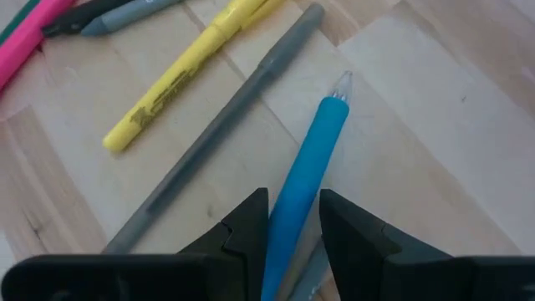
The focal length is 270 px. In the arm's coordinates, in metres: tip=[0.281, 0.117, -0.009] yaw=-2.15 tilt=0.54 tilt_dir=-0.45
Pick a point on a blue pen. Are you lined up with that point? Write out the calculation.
Blue pen: pixel (307, 170)
Spot straight below the gripper: (295, 198)
Gap right in the image: about 0.005 m
Gap up in the image: about 0.011 m
Image right, in the arm's axes = (cos(yaw), sin(yaw)) = (cos(-2.15), sin(-2.15)) = (-0.547, -0.837)
Image up, in the arm's axes = (-sin(yaw), cos(yaw)) = (0.837, -0.547)
Move = gap right * image right + gap up * image up = 0.005 * (-0.547, -0.837) + 0.011 * (0.837, -0.547) = (0.006, -0.010) m
Goal = tip + move = (0.281, 0.117) + (0.006, -0.010) = (0.287, 0.107) m
Distance to move = sqrt(0.006^2 + (-0.010)^2) = 0.012 m
Lined up (within 0.02 m)? 0.012 < 0.02, so yes
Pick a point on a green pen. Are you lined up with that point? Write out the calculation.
Green pen: pixel (17, 20)
Spot straight below the gripper: (295, 198)
Gap right in the image: about -0.141 m
Gap up in the image: about 0.092 m
Image right, in the arm's axes = (cos(yaw), sin(yaw)) = (cos(-2.15), sin(-2.15)) = (-0.547, -0.837)
Image up, in the arm's axes = (-sin(yaw), cos(yaw)) = (0.837, -0.547)
Move = gap right * image right + gap up * image up = -0.141 * (-0.547, -0.837) + 0.092 * (0.837, -0.547) = (0.154, 0.068) m
Goal = tip + move = (0.281, 0.117) + (0.154, 0.068) = (0.435, 0.185) m
Distance to move = sqrt(0.154^2 + 0.068^2) = 0.168 m
Lined up (within 0.02 m)? 0.168 >= 0.02, so no
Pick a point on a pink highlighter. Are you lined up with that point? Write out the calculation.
Pink highlighter: pixel (22, 41)
Spot straight below the gripper: (295, 198)
Gap right in the image: about -0.135 m
Gap up in the image: about 0.079 m
Image right, in the arm's axes = (cos(yaw), sin(yaw)) = (cos(-2.15), sin(-2.15)) = (-0.547, -0.837)
Image up, in the arm's axes = (-sin(yaw), cos(yaw)) = (0.837, -0.547)
Move = gap right * image right + gap up * image up = -0.135 * (-0.547, -0.837) + 0.079 * (0.837, -0.547) = (0.140, 0.070) m
Goal = tip + move = (0.281, 0.117) + (0.140, 0.070) = (0.421, 0.187) m
Distance to move = sqrt(0.140^2 + 0.070^2) = 0.157 m
Lined up (within 0.02 m)? 0.157 >= 0.02, so no
